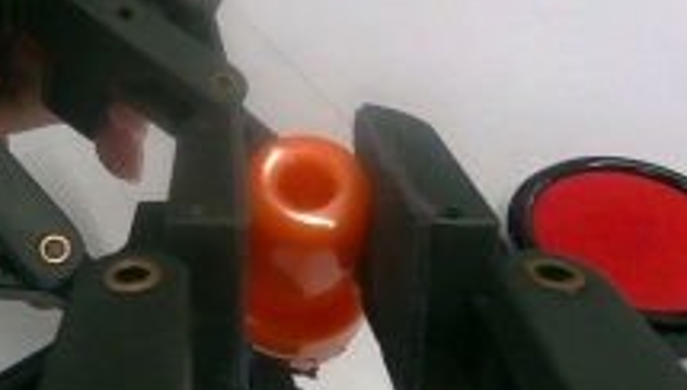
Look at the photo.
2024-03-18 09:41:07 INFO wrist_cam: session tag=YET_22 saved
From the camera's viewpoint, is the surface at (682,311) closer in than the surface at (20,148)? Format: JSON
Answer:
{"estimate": true}
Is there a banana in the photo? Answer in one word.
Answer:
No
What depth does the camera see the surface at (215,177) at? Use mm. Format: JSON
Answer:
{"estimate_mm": 80}
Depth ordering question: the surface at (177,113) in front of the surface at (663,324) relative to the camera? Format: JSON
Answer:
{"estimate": true}
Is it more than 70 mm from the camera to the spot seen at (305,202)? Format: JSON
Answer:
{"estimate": true}
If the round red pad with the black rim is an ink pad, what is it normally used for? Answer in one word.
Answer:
Stamping
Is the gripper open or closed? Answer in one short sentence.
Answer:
The gripper is closed on a shiny orange object.
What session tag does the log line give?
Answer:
The tag is YET_22.
